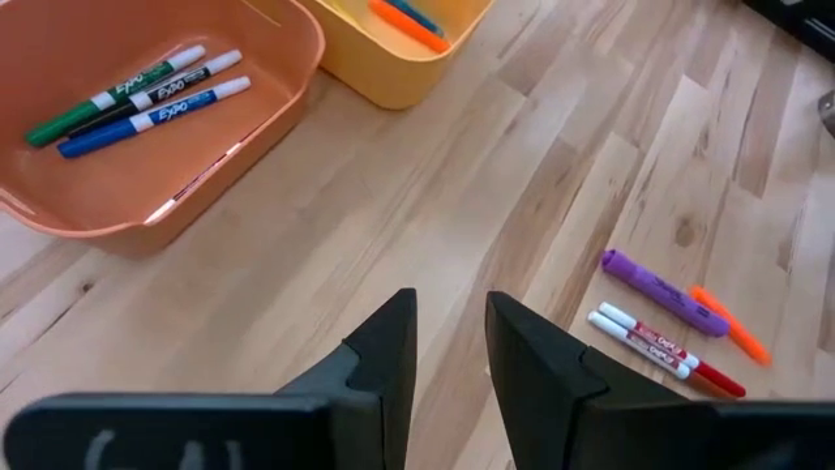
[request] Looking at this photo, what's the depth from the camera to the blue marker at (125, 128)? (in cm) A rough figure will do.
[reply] Roughly 29 cm.
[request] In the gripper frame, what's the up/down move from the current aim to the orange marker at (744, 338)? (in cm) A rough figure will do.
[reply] Target offset 15 cm down.
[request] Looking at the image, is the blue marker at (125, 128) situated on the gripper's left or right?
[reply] Hmm, left.
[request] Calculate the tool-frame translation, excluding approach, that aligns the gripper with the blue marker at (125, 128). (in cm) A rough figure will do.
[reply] The alignment correction needed for the blue marker at (125, 128) in the tool frame is 22 cm to the left and 3 cm up.
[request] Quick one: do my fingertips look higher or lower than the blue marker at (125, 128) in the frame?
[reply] In the frame, the fingertips appear lower than the blue marker at (125, 128).
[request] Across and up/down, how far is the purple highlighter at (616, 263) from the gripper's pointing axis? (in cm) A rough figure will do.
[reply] It's 15 cm to the right and 8 cm down.
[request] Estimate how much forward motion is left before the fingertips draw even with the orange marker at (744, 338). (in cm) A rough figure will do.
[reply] Looks like 22 cm.
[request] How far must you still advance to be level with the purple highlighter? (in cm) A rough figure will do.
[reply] About 23 cm.
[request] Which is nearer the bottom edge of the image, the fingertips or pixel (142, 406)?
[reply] Pixel (142, 406) is nearer the bottom of the image than the fingertips.
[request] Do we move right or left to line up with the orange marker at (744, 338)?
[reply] Right, judging by the image.
